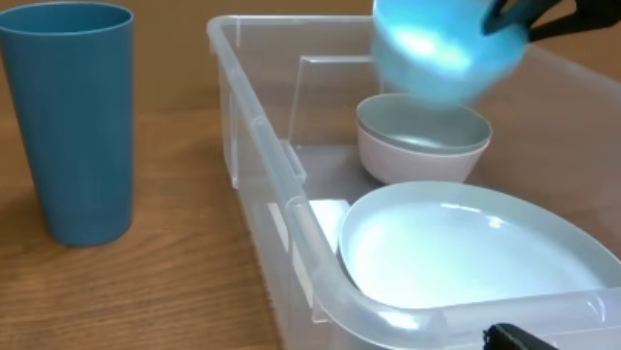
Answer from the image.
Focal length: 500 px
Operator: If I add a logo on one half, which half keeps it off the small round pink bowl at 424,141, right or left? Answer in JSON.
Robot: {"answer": "left"}
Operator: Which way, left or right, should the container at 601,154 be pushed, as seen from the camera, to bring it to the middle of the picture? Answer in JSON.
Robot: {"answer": "left"}
